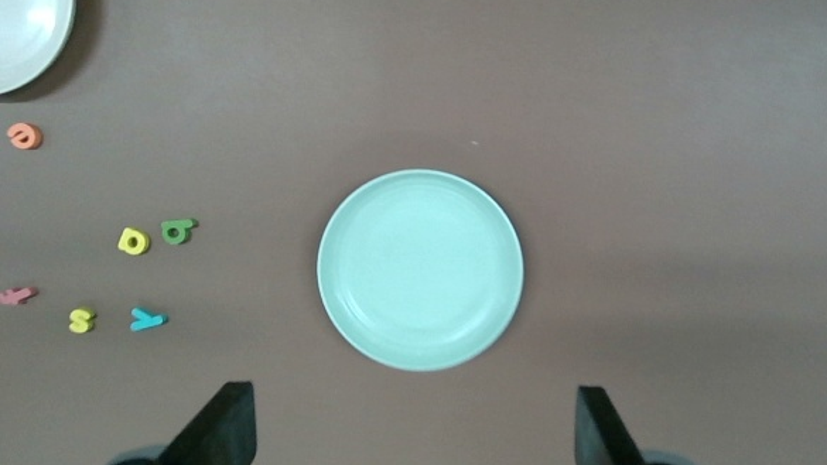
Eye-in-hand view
gripper advance needed to reach the blue plate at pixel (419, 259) - 38.1 centimeters
left or right from the gripper to the blue plate - left
